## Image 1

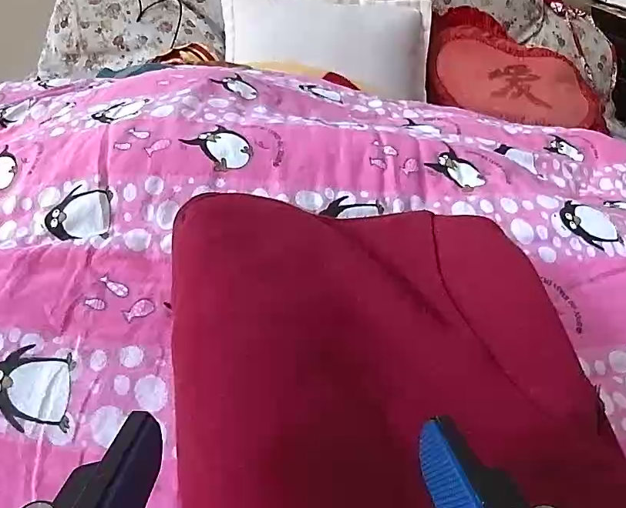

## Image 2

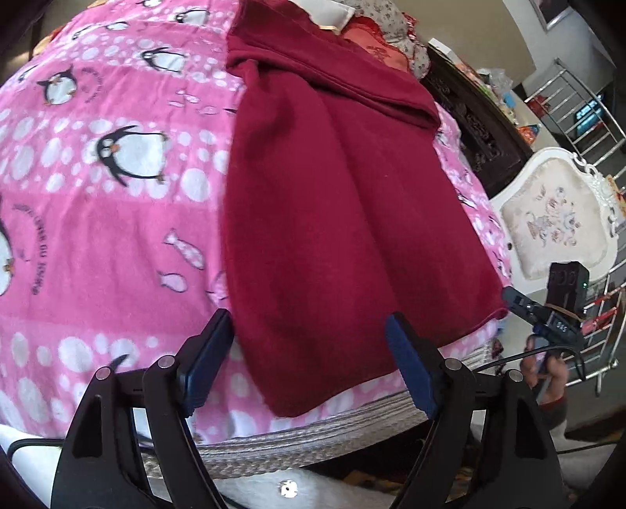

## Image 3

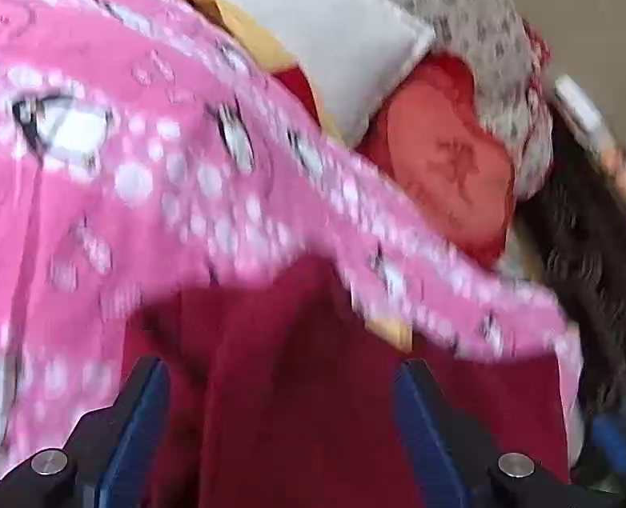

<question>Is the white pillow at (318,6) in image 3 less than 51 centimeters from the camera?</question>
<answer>no</answer>
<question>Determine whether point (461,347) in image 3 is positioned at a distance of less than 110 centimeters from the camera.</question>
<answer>yes</answer>
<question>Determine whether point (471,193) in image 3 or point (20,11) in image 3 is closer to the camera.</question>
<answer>Point (20,11) in image 3, I think.</answer>
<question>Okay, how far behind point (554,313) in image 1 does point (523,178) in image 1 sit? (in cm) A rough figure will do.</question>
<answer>About 19 centimeters.</answer>
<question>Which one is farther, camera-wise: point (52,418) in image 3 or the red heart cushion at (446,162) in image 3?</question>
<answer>I'd go with the red heart cushion at (446,162) in image 3.</answer>
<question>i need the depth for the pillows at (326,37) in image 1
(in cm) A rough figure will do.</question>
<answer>The camera is 80 centimeters from the pillows at (326,37) in image 1.</answer>
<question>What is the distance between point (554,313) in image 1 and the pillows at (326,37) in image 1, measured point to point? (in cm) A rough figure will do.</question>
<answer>75 centimeters</answer>
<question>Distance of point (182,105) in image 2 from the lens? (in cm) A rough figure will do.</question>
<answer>That's 14 centimeters.</answer>
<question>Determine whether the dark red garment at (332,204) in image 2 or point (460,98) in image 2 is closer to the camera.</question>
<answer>Pretty sure it's the dark red garment at (332,204) in image 2.</answer>
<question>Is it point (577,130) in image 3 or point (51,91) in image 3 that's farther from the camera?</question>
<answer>It's point (577,130) in image 3.</answer>
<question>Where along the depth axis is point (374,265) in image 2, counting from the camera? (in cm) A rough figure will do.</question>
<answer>The depth is 15 centimeters.</answer>
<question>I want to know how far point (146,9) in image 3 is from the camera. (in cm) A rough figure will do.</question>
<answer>Its depth is about 33 centimeters.</answer>
